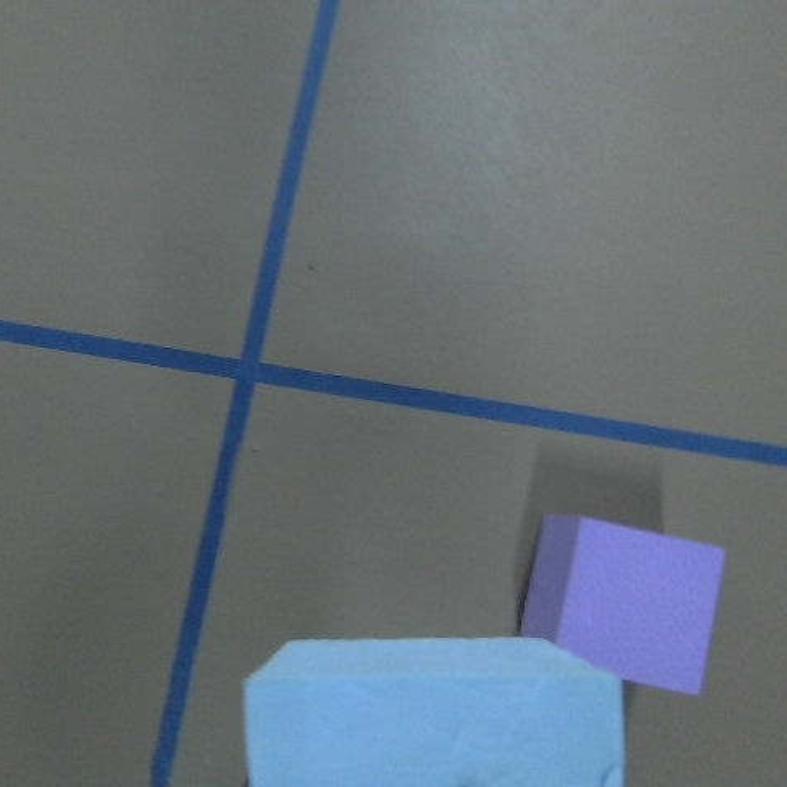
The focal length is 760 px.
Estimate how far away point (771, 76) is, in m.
0.393
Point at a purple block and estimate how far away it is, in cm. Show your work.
Pixel: (625, 597)
Edge pixels: (531, 582), (712, 622)
Size in the image = √((712 - 531)² + (622 - 582)²) = 185 px
Physical size ≈ 7.3 cm
Distance = focal length × physical size / size in the image = 760 × 7.3 / 185 = 30.0 cm
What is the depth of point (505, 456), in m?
0.368
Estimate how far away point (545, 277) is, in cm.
37.9
